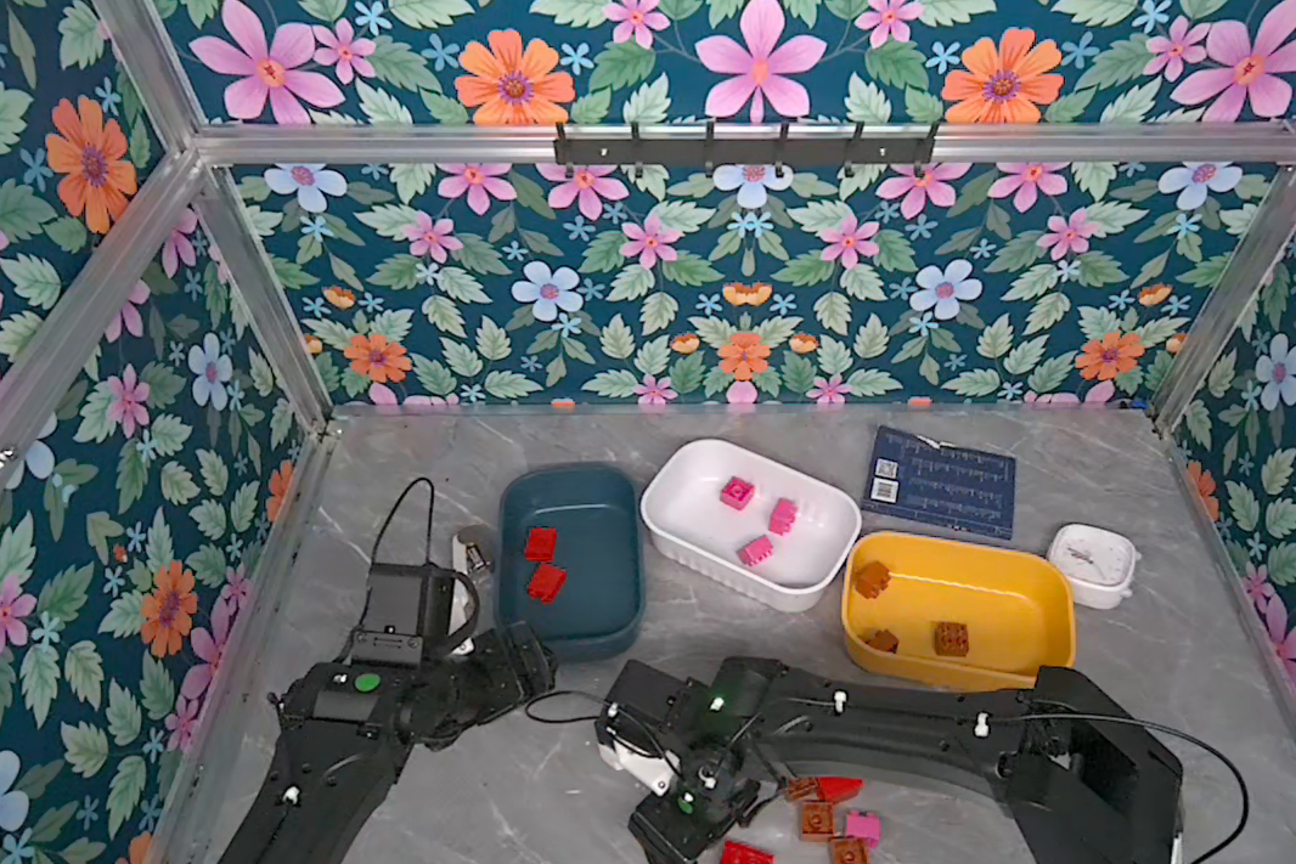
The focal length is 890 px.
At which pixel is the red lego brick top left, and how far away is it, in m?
(546, 587), 1.034 m
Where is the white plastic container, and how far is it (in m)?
(795, 560), 1.064 m
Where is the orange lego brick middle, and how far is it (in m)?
(816, 823), 0.864 m
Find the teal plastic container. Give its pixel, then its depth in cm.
(598, 585), 103.4 cm
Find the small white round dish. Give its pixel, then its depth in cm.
(1099, 564), 102.4 cm
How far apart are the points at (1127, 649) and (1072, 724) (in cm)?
57.7
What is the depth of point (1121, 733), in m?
0.499
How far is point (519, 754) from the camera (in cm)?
91.9
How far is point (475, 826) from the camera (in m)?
0.875
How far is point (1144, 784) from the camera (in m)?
0.518
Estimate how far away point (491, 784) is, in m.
0.899
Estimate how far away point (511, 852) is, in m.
0.858
